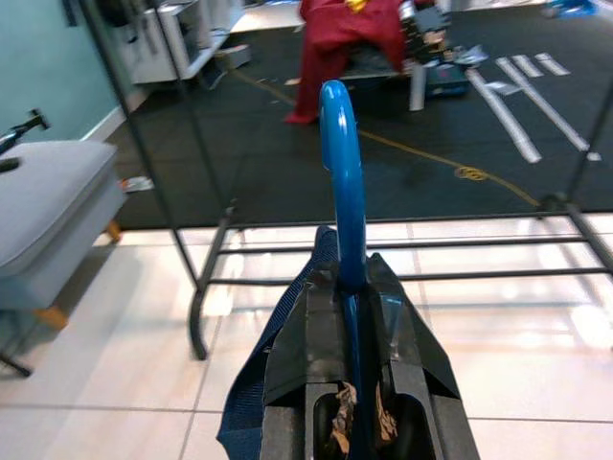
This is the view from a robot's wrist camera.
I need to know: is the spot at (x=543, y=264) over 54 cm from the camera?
yes
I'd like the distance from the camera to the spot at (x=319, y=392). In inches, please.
~2.5 in
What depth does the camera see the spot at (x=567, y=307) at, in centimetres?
~94.7 cm
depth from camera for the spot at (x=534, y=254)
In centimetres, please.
~108.3 cm
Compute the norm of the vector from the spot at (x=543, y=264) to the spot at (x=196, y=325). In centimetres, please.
~92.9 cm
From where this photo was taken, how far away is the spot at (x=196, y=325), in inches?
~35.8 in
